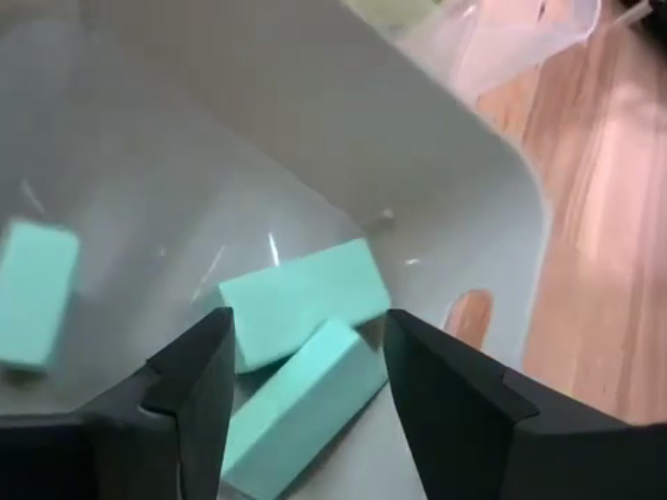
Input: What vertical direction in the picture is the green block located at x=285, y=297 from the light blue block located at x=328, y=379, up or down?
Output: up
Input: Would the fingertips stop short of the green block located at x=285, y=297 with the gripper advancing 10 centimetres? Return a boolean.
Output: false
